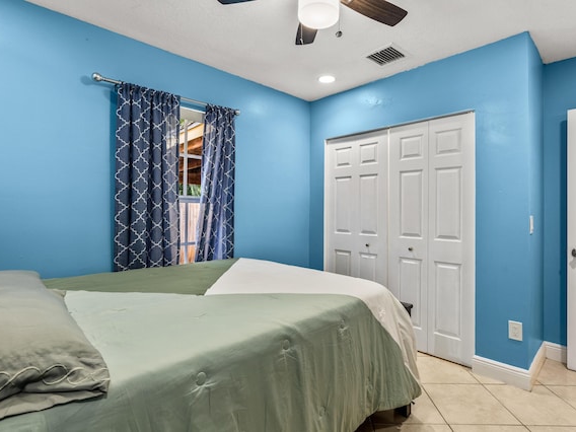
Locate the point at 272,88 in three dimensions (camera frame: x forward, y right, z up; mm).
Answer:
(3429, -161, 1325)

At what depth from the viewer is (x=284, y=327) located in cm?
128

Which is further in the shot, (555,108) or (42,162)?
(555,108)

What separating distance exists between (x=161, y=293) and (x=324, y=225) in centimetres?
227

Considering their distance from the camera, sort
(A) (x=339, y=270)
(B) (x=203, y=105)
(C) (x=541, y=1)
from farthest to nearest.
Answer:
(A) (x=339, y=270)
(B) (x=203, y=105)
(C) (x=541, y=1)

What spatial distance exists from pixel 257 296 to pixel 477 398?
1687 millimetres

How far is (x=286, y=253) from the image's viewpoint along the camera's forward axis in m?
3.59

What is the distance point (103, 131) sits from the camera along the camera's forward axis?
2378mm

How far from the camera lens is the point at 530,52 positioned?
2341 millimetres

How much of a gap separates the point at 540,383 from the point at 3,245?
365 cm

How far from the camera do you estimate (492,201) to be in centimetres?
243

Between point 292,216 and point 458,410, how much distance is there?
2271mm

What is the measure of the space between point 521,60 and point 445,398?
239 centimetres

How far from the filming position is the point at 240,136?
3.18 metres

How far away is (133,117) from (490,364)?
126 inches

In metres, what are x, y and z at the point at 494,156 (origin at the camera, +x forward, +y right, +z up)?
(2.42, 1.55, 0.44)

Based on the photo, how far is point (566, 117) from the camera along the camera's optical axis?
2633 mm

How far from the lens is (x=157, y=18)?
7.32ft

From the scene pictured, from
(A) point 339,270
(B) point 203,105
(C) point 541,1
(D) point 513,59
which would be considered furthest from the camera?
(A) point 339,270

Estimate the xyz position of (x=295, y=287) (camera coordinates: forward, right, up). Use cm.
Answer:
(181, 4, -39)

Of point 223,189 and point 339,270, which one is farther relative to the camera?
point 339,270

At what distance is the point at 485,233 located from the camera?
2.47 m

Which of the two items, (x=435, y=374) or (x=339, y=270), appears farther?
(x=339, y=270)
